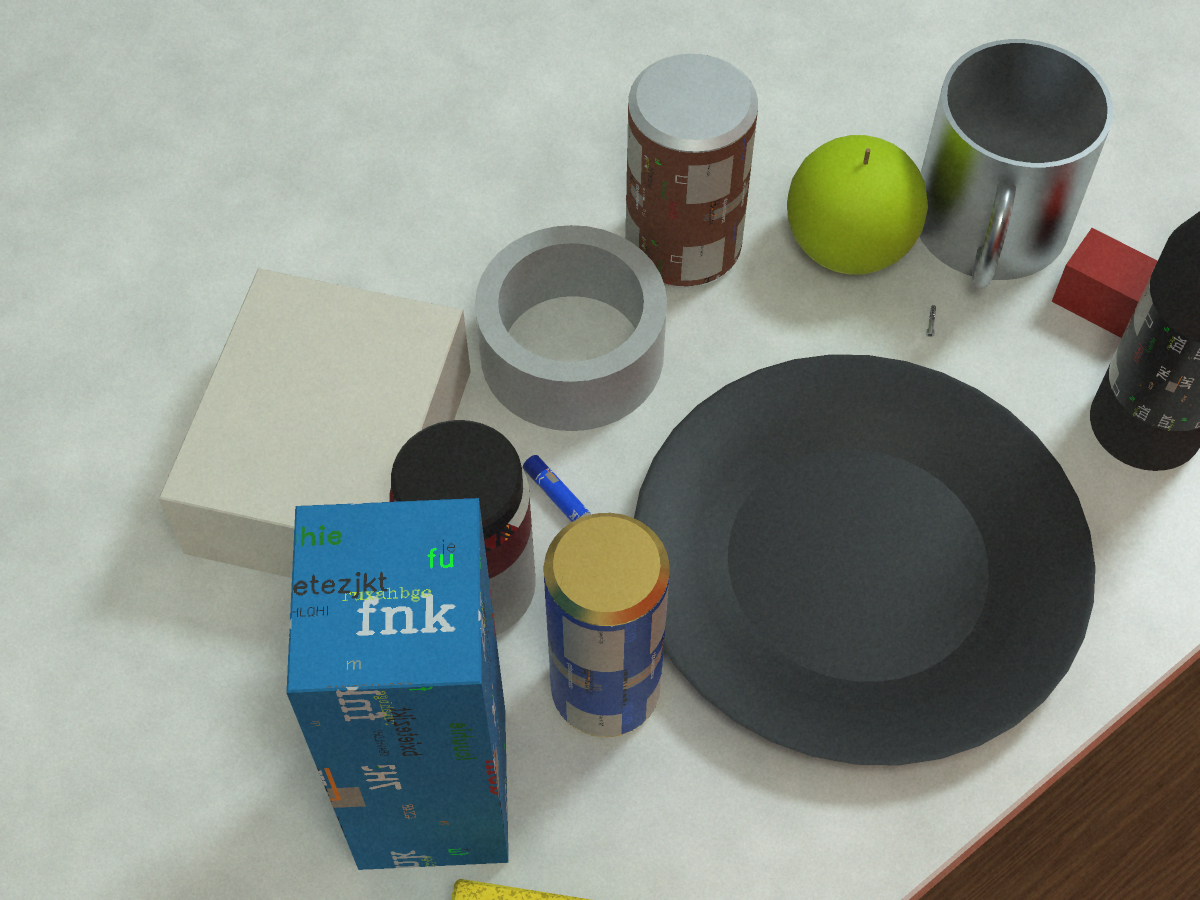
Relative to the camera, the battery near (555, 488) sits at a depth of 0.872 m.
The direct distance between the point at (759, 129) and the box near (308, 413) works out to 0.341 m.
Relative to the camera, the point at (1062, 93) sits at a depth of 0.931 m.
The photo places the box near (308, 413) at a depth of 0.838 m.
